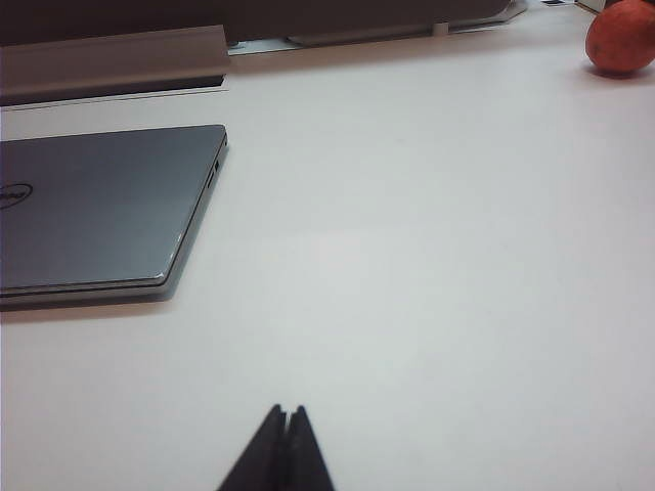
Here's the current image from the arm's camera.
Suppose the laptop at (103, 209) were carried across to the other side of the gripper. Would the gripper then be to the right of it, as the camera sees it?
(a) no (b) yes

(a) no

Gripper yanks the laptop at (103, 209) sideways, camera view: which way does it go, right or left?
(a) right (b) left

(a) right

